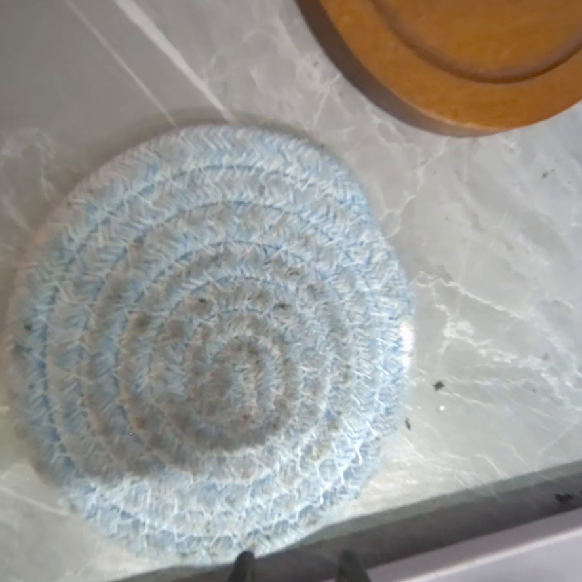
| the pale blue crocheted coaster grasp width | 0.102 m |
